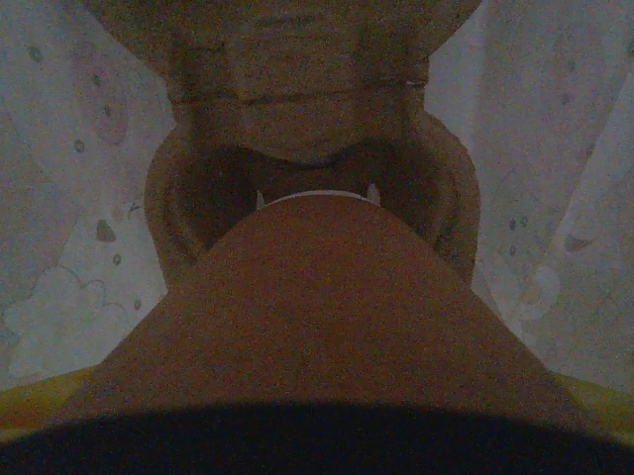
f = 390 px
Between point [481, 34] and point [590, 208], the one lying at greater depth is point [590, 208].
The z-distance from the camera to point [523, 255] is 18.3 centimetres.
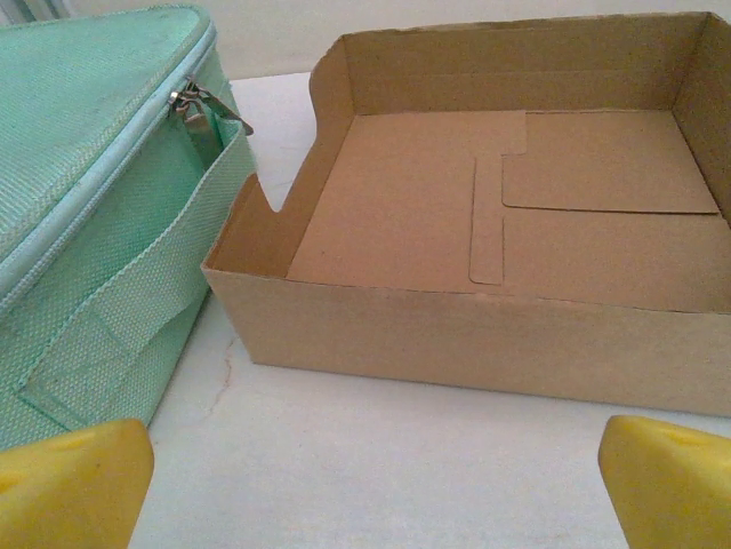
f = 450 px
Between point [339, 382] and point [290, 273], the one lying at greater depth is point [290, 273].
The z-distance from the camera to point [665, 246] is 20.2 centimetres.
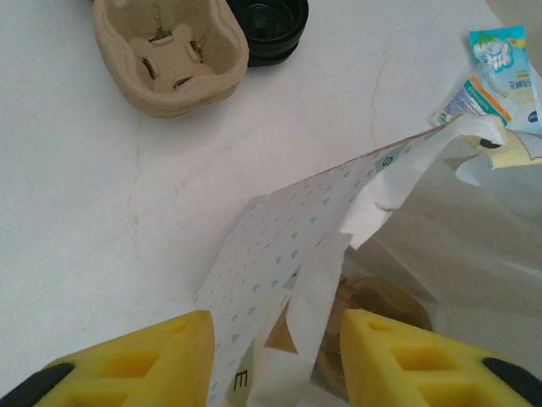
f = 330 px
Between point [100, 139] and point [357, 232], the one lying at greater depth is point [100, 139].
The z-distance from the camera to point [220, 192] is 32.3 centimetres.
